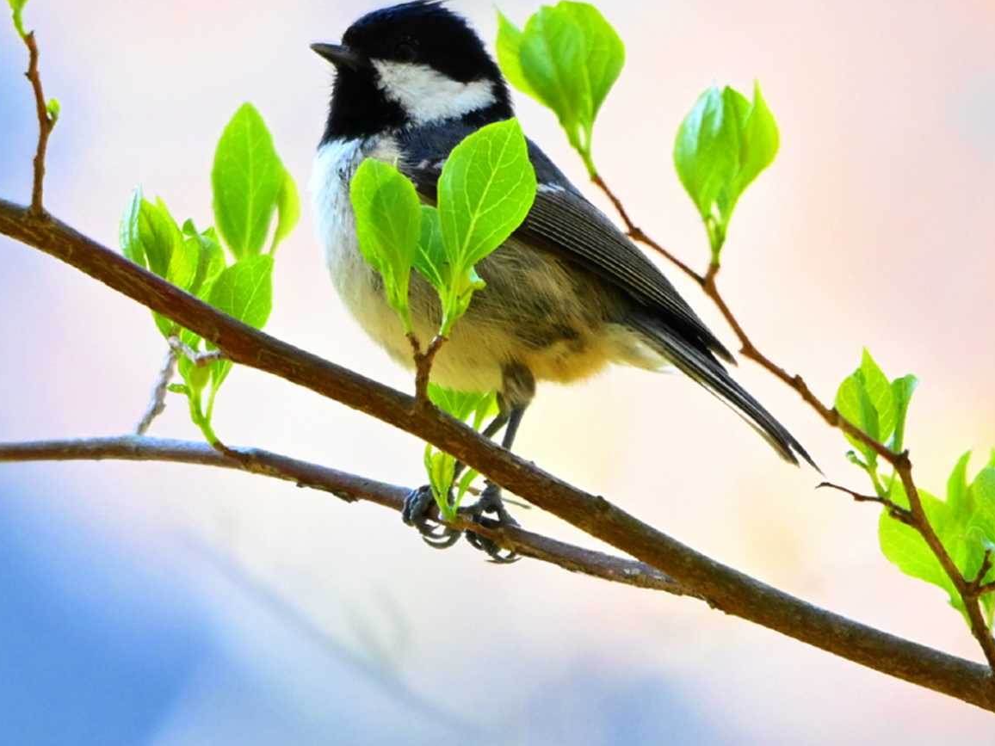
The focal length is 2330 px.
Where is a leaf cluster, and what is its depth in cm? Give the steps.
Location: (218, 251)
Edge pixels: (190, 416), (253, 107)
Size in pixels = √((253 - 190)² + (416 - 107)²) = 315 px
Actual size ≈ 4.4 cm
Distance = focal length × actual size / size in pixels = 2330 × 4.4 / 315 = 32.5 cm
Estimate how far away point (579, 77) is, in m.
0.321
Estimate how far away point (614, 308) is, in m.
0.460
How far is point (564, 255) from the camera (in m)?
0.458
